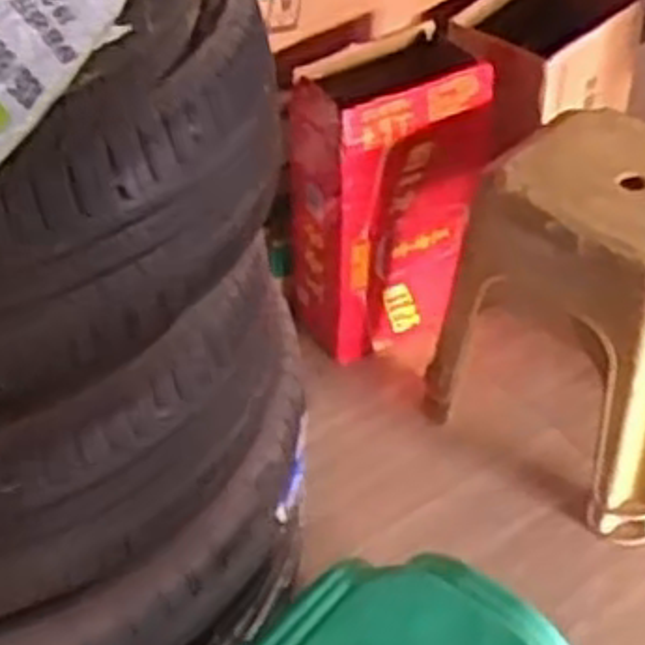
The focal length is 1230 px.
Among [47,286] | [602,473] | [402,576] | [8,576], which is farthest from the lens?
[602,473]

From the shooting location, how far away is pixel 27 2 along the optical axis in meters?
0.685

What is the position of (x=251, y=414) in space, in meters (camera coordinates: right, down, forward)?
(-0.064, 0.082, 1.100)

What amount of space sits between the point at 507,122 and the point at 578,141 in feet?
0.820

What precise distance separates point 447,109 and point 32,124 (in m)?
0.787

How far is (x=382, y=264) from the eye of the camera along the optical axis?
1547 mm

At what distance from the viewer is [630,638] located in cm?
136.4

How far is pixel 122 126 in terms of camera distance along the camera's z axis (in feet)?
2.553

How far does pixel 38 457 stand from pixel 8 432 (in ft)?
0.091

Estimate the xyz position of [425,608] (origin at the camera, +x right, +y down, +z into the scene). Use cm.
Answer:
(9.2, 25.7, 111.5)

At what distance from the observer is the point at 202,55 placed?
2.800 feet

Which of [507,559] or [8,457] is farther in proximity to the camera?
[507,559]

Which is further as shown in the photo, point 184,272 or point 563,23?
point 563,23

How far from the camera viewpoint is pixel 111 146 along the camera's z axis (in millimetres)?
780

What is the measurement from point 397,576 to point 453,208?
1.891 feet

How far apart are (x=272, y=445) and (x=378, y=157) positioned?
1.438 feet

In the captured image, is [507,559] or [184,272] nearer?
[184,272]

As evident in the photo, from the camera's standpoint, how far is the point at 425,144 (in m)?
1.448

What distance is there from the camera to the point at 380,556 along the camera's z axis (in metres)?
1.428

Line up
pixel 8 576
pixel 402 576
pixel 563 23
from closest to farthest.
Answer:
pixel 8 576
pixel 402 576
pixel 563 23

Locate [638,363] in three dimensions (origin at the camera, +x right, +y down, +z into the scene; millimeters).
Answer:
(327, 42, 1299)

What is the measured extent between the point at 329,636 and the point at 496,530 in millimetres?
438

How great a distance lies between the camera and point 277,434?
1144 mm
